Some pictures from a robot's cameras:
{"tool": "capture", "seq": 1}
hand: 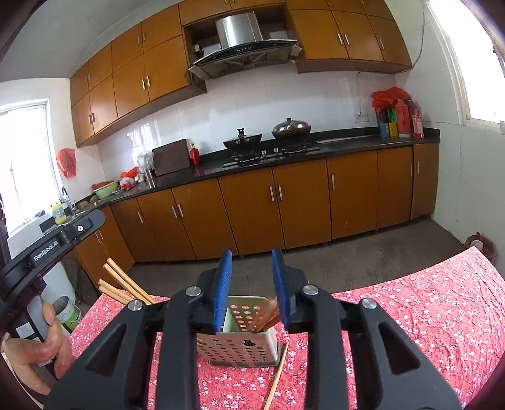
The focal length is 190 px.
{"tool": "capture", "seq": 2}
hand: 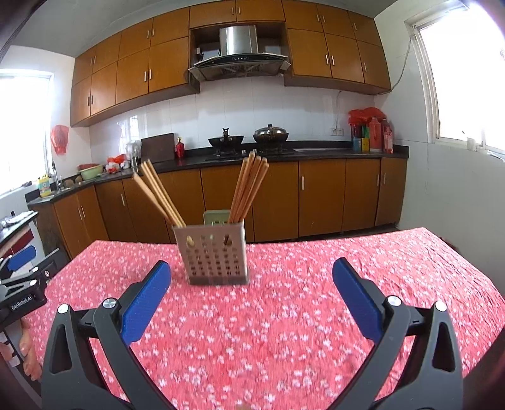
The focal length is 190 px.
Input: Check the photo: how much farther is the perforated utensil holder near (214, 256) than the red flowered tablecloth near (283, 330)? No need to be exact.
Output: 0.1 m
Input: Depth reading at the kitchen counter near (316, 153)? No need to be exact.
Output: 1.6 m
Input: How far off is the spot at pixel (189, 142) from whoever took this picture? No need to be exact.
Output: 1.9 m
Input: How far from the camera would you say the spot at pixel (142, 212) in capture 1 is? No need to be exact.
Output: 1.5 m
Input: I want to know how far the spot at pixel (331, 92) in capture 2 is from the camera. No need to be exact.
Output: 1.8 m
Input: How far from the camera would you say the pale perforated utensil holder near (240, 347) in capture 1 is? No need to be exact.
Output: 0.2 m
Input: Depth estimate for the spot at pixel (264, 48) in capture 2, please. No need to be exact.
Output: 1.6 m
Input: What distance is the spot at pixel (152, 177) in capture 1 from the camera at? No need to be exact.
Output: 1.9 m
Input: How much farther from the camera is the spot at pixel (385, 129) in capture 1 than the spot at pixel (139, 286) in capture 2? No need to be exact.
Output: 1.3 m
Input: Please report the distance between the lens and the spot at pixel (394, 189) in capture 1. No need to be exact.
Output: 1.3 m
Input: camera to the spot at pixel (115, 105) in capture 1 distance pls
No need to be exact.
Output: 1.4 m
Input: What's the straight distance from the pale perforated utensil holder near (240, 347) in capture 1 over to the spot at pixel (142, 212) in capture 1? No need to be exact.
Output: 1.6 m
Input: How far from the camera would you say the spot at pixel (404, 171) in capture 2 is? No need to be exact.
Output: 1.5 m
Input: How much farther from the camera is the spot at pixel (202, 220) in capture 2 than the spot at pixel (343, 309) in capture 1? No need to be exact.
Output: 1.5 m
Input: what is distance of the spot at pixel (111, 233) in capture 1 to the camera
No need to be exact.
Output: 1.5 m
